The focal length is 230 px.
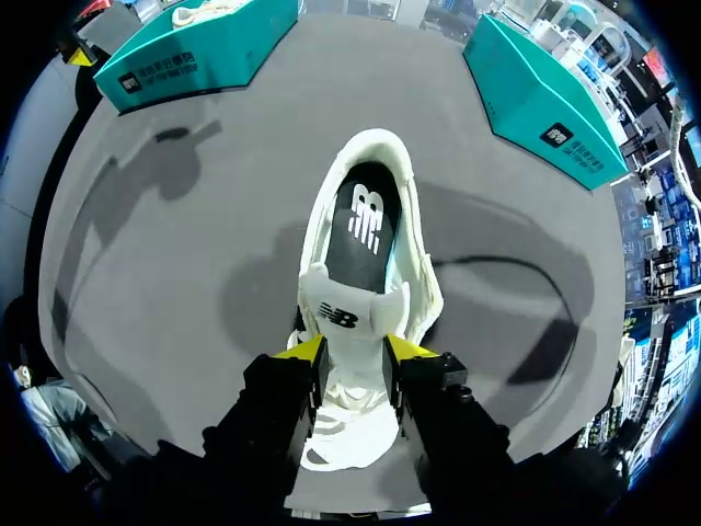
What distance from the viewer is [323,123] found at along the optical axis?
266mm

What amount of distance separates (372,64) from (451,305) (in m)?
0.40

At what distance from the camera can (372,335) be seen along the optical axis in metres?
0.12

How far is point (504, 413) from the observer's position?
0.717 ft

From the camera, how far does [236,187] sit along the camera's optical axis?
23.7 centimetres

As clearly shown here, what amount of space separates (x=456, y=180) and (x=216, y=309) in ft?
1.06

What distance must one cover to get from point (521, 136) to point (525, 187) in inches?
3.73

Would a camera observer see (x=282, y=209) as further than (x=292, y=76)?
No

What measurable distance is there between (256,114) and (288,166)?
0.356ft

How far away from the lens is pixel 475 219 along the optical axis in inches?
10.40

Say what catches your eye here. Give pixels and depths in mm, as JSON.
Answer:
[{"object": "raised tongue", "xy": [348, 318], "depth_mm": 120}]

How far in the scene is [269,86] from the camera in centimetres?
27.2

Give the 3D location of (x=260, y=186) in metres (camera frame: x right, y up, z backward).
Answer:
(-0.108, 0.075, -0.240)

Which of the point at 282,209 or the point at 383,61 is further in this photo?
the point at 383,61

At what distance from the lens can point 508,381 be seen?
0.23 metres

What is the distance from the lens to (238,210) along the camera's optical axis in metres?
0.23

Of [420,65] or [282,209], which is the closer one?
[282,209]

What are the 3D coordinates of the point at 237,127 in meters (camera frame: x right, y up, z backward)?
(-0.160, 0.170, -0.252)
